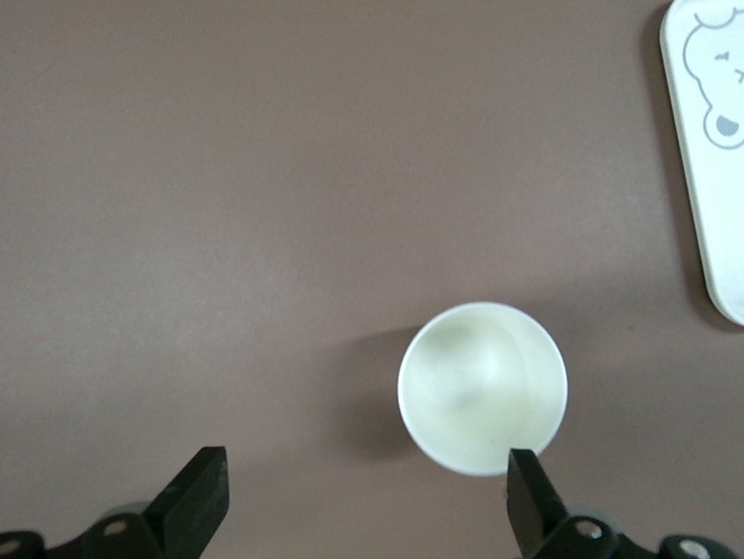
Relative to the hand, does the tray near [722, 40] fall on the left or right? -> right
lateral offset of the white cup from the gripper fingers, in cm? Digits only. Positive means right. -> 6.3
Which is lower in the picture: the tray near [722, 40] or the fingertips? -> the fingertips
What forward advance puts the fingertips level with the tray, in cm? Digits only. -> 16.2
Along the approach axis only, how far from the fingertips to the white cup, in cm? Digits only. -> 13.3
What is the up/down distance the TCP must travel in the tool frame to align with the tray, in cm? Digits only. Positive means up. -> 21.4
